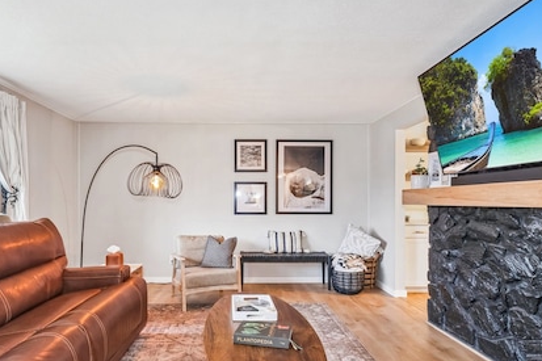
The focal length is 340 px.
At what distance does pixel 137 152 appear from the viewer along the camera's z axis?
4.90 metres

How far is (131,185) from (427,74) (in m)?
3.97

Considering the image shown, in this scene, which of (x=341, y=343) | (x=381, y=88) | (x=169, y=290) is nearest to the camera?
(x=341, y=343)

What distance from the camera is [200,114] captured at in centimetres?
454

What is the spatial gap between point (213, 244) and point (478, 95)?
304 cm

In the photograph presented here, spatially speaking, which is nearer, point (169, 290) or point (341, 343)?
point (341, 343)

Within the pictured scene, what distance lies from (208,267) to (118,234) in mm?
1741

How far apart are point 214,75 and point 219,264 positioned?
85.9 inches

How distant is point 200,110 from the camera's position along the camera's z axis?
435cm

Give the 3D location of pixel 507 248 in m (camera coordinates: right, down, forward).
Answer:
(1.69, 0.51, 2.57)

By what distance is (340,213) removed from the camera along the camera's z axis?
5.17m

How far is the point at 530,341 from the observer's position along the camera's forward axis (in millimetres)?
2304

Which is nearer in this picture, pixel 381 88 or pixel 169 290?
pixel 381 88

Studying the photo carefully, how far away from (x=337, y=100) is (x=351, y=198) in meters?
1.73

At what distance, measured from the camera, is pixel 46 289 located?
7.59 feet

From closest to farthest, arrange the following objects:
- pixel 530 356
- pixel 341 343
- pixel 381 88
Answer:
pixel 530 356 → pixel 341 343 → pixel 381 88

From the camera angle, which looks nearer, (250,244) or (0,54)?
(0,54)

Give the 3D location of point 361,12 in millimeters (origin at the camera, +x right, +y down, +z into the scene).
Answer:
(541, -1024, 2207)

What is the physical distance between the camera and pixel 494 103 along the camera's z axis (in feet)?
7.98

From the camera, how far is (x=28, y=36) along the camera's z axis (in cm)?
235

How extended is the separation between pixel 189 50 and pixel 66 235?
3331 millimetres

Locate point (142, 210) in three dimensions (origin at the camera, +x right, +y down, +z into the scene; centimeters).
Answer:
(-194, 46, 488)

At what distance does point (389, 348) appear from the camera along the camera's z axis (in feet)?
9.32
